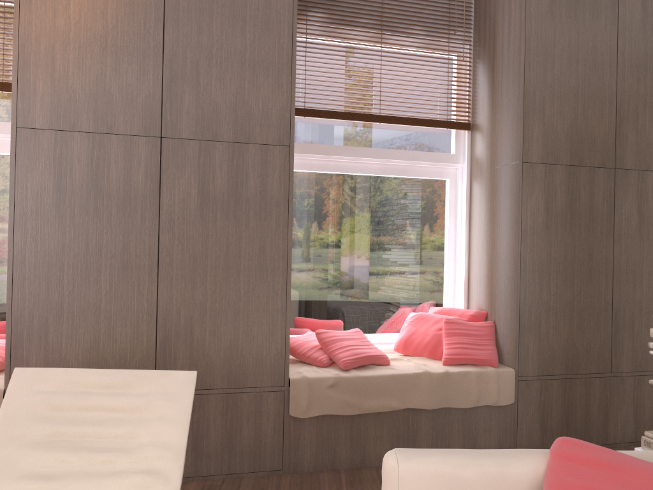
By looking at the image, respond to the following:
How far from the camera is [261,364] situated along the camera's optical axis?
3.07m

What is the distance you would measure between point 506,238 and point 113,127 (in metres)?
2.40

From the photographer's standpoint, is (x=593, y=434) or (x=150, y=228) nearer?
(x=150, y=228)

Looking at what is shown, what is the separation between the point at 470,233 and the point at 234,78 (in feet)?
6.52

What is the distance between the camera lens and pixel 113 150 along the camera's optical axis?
287cm

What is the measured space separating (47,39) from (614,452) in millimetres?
2937

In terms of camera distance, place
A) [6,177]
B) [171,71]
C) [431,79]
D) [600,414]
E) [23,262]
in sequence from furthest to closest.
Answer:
[431,79] > [600,414] > [6,177] > [171,71] > [23,262]

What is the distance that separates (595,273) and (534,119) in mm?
1057

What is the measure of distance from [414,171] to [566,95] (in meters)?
1.09

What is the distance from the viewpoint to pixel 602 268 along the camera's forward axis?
3624 millimetres

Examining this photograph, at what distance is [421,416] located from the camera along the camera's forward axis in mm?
3306

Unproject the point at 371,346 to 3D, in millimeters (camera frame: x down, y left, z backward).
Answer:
(635, -281, -3530)

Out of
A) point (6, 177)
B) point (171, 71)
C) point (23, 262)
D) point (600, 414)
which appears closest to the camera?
point (23, 262)

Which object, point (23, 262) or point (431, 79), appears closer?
point (23, 262)

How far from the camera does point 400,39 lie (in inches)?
156

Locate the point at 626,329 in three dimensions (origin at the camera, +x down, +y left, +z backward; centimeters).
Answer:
(55, -195, -367)

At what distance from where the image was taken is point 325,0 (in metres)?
3.78

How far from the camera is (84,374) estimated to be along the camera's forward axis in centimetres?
215

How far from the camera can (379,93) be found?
3.94m

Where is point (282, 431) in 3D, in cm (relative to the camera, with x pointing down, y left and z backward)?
(102, 24, -310)

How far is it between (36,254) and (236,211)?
1004mm

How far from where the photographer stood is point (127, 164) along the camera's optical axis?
2892mm
